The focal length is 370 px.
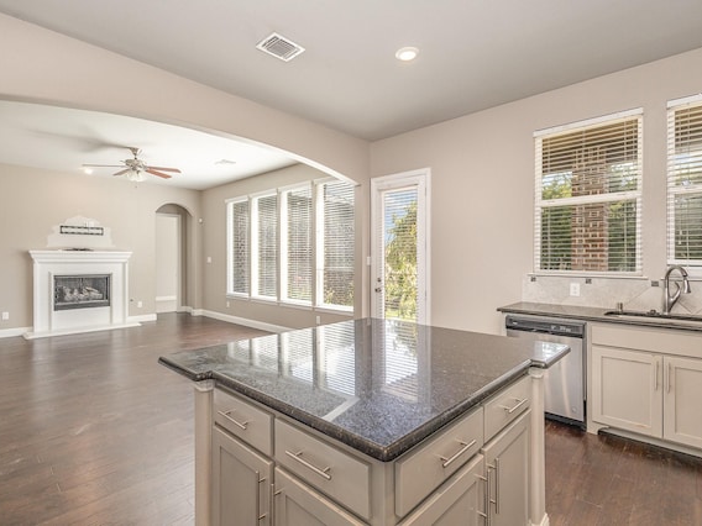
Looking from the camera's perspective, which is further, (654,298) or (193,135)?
(193,135)

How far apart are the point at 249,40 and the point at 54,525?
314 cm

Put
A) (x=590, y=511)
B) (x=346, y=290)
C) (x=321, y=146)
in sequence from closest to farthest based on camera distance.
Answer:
(x=590, y=511)
(x=321, y=146)
(x=346, y=290)

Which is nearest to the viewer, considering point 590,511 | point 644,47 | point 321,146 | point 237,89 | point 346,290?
point 590,511

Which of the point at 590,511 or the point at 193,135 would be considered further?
the point at 193,135

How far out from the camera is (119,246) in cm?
768

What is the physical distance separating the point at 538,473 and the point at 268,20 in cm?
300

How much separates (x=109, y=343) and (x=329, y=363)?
585cm

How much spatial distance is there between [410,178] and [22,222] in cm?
682

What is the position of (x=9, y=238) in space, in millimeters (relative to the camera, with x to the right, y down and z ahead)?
(-5913, -416, 6355)

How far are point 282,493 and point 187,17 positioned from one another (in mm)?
2768

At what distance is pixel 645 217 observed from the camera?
3078 millimetres

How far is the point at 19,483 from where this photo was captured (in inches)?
88.0

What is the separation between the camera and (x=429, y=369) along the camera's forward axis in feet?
4.74

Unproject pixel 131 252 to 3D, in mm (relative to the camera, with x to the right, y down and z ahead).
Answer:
(-4559, -218, 7675)

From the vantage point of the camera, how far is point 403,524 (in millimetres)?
953

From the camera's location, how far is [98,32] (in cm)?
255

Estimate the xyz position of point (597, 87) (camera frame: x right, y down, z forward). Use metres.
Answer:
(2.15, -1.54, 3.29)

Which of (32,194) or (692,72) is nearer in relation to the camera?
(692,72)

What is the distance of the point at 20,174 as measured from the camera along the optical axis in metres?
6.45

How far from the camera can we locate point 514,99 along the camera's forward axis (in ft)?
12.1

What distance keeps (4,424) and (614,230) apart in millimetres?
5365

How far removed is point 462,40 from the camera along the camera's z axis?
2686 mm
